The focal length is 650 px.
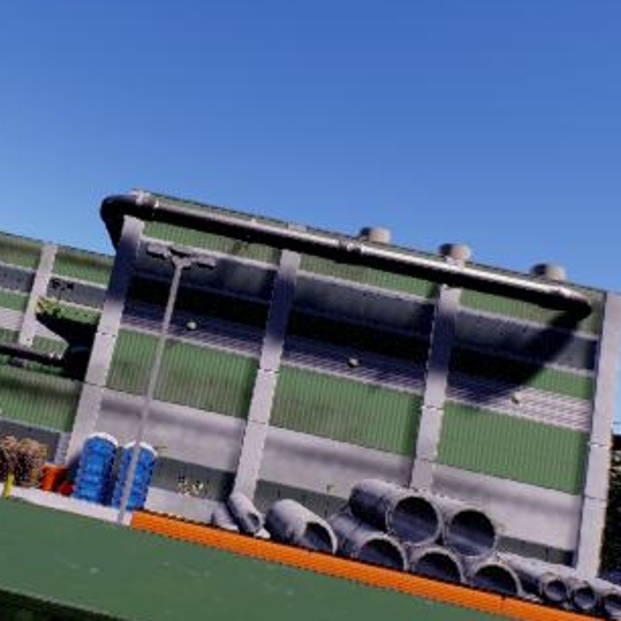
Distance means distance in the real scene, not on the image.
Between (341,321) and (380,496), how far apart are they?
9.15m

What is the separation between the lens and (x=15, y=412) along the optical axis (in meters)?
29.0

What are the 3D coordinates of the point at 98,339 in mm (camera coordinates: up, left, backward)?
(-1470, 10300, -30097)

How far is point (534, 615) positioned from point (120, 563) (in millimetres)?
22482

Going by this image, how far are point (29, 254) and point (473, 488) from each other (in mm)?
33648

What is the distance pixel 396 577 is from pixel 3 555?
824 inches

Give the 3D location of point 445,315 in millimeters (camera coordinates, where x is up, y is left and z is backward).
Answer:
(-271, -6267, -33675)

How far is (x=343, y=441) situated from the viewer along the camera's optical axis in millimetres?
31576

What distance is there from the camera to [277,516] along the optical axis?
27896 millimetres

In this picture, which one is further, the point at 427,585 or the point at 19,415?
the point at 19,415

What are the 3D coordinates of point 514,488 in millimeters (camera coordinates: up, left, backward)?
(-8362, -9187, -33063)

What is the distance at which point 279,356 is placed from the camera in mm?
31702

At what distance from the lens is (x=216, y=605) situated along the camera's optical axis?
10.2ft

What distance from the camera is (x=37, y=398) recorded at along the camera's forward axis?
2927cm

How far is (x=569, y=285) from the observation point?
35.4 meters

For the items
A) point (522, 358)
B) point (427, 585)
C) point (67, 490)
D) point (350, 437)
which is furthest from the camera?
point (522, 358)

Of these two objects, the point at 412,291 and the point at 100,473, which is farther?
the point at 412,291

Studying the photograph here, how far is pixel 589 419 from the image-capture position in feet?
113

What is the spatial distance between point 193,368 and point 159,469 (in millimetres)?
5060

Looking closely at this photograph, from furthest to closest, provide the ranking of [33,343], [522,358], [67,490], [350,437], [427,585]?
[33,343] → [522,358] → [350,437] → [67,490] → [427,585]

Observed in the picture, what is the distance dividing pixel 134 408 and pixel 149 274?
6.61 metres

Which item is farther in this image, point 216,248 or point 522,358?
point 522,358

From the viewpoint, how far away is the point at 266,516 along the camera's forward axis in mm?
30082
